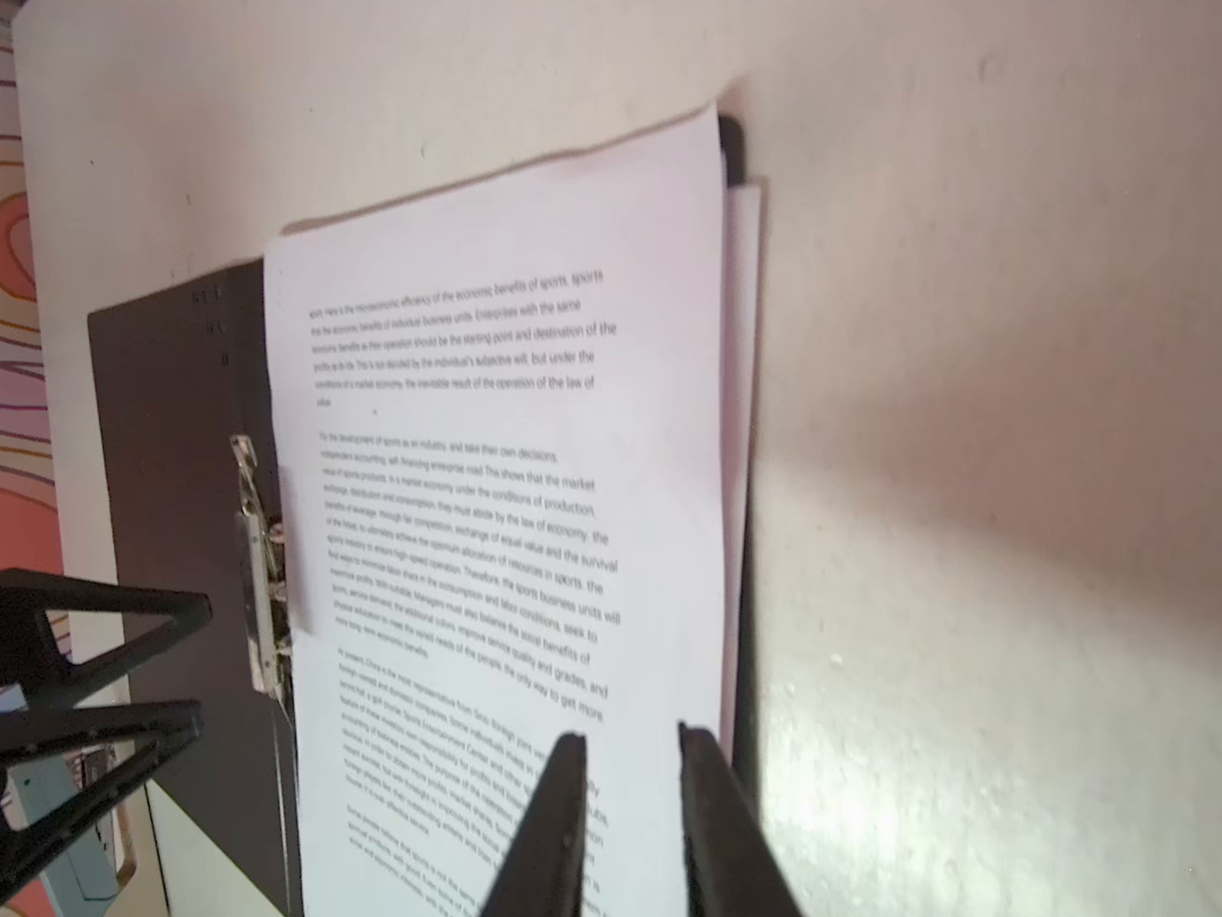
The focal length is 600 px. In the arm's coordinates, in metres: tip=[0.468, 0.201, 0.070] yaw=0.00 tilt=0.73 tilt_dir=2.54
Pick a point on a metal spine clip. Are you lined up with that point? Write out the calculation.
Metal spine clip: at (257, 574)
Where the gripper would land if lowered vertically: (760, 638)
Offset right in the picture ≈ -0.244 m
Offset up in the picture ≈ -0.030 m (measured parallel to the ground, though from here the point appears above the landing spot)
Picture right, in the arm's axes = (cos(yaw), sin(yaw)) = (cos(0.00), sin(0.00)) = (1.000, 0.000)
Picture up, in the arm's axes = (-sin(yaw), cos(yaw)) = (0.000, 1.000)
Move = offset right · picture right + offset up · picture up = -0.244 · (1.000, 0.000) + (-0.030) · (0.000, 1.000) = (-0.244, -0.030) m
Goal = tip + move = (0.468, 0.201) + (-0.244, -0.030) = (0.224, 0.171) m
Length of the move = √((-0.244)² + (-0.030)²) = 0.246 m
Lined up (within 0.02 m)? 0.246 ≥ 0.02, so no
